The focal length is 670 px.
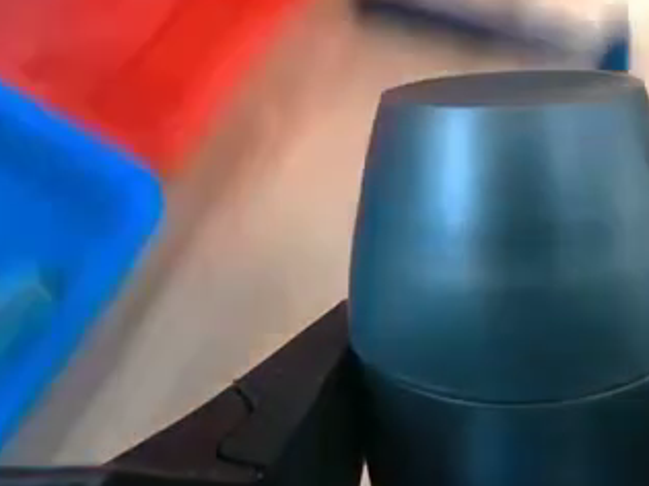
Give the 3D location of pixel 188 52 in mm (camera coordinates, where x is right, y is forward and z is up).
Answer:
(-49, 257, 71)

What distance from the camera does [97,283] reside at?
185mm

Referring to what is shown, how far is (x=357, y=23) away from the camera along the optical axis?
0.896ft

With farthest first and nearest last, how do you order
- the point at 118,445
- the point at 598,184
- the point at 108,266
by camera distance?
the point at 118,445, the point at 108,266, the point at 598,184

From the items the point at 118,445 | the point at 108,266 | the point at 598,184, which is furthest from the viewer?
the point at 118,445

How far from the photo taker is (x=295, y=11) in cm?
27.0

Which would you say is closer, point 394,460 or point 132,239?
point 394,460

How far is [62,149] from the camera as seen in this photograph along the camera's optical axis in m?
0.190

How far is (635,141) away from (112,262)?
5.63 inches

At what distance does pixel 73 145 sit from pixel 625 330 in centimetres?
15.8

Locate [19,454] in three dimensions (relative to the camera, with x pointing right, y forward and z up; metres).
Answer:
(-0.093, 0.232, -0.066)

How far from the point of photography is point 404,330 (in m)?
0.079

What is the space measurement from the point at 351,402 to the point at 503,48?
22.7 cm

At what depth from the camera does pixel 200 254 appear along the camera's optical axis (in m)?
0.249

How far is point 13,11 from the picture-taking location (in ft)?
0.824

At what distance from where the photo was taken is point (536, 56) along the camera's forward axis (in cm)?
27.6

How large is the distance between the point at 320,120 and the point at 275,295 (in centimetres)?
7.0

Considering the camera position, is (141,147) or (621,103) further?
(141,147)

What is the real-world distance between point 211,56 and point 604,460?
0.219 meters

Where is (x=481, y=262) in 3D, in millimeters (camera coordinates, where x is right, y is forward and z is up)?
(17, 73, -2)

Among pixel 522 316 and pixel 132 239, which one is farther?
pixel 132 239

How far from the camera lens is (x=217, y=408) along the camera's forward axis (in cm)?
7.4
